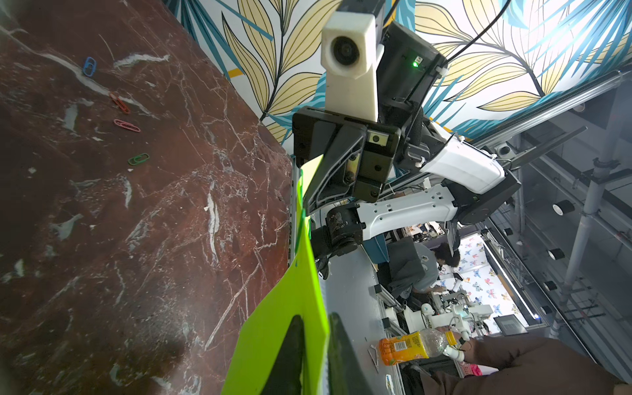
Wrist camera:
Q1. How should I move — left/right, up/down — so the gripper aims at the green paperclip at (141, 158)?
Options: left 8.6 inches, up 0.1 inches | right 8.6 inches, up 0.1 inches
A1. left 8.6 inches, up 0.1 inches

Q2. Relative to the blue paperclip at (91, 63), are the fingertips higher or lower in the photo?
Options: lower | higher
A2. lower

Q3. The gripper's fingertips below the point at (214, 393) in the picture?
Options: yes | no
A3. no

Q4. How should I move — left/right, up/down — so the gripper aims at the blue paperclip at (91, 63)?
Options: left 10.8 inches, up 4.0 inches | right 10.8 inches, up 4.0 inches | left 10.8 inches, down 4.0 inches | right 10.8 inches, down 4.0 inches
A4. left 10.8 inches, up 4.0 inches

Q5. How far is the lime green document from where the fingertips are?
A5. 0.6 inches

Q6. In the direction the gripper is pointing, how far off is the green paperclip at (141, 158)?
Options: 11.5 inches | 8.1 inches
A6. 8.1 inches

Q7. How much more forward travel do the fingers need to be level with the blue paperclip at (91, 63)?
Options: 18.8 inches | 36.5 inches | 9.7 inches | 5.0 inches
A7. 9.7 inches

